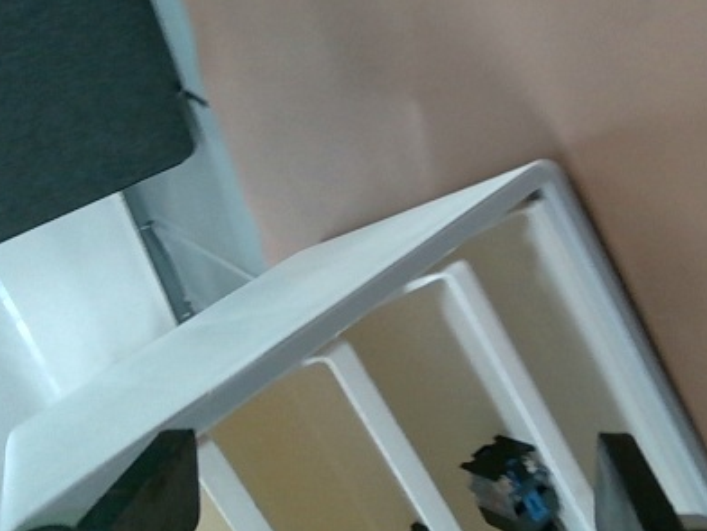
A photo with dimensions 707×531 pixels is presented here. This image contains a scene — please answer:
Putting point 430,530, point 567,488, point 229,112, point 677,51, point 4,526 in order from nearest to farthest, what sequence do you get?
point 4,526
point 677,51
point 430,530
point 567,488
point 229,112

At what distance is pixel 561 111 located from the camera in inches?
13.75

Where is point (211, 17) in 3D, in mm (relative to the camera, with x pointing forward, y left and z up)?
(628, 126, 222)

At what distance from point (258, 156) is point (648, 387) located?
17.34 inches

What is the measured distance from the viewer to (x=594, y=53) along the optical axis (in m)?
0.315

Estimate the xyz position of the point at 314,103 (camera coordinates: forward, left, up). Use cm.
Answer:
(55.3, 3.0, 12.8)

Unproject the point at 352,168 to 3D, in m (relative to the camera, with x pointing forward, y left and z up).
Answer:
(0.554, 0.000, 0.077)

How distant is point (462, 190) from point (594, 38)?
5.11 inches

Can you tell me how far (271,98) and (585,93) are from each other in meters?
0.339

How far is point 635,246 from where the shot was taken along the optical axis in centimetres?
35.3

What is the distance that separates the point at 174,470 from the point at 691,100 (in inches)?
9.98

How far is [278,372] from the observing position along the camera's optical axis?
0.284 metres

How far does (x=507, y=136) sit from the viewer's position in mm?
391

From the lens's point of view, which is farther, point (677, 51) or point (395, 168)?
point (395, 168)

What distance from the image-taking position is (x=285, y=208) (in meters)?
0.698

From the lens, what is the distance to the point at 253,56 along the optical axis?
1.968 ft

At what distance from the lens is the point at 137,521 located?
0.435 feet

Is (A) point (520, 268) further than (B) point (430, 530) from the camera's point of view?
Yes

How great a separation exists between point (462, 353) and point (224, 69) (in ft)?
1.370

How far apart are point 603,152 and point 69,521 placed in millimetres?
275

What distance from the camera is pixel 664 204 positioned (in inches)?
12.76

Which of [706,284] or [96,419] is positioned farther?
[96,419]

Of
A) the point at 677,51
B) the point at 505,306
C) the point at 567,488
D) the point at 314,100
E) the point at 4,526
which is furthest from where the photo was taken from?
the point at 314,100
